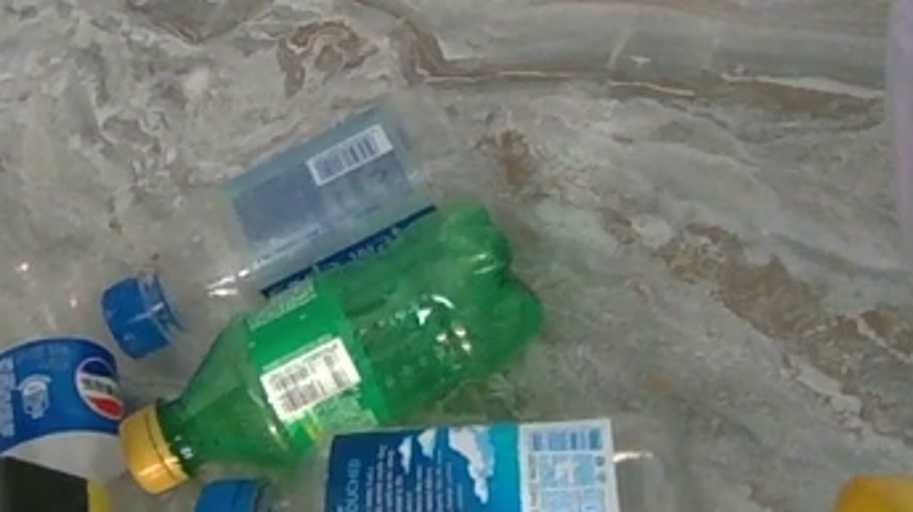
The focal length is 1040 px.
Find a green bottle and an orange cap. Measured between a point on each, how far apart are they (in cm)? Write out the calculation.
Green bottle: pixel (364, 343), depth ≈ 35.6 cm
Orange cap: pixel (152, 462), depth ≈ 37.4 cm
Gap in the image plane ≈ 8.9 cm
Depth gap = 37.4 - 35.6 = 1.8 cm
Straight-line distance = sqrt(gap in the image plane^2 + depth gap^2) = sqrt(8.9^2 + 1.8^2) = 9.1 cm
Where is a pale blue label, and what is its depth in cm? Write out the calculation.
Pixel: (441, 489)
Edge pixels: (326, 493), (615, 486)
Size in the image = sqrt((615 - 326)^2 + (493 - 486)^2) = 289 px
Actual size ≈ 8.9 cm
Distance from the camera = focal length * actual size / size in the image = 1040 * 8.9 / 289 = 32.0 cm
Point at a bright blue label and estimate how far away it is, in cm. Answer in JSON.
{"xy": [51, 383], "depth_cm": 39.4}
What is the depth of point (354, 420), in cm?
35.7
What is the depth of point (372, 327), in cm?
35.8
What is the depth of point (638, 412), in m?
0.367
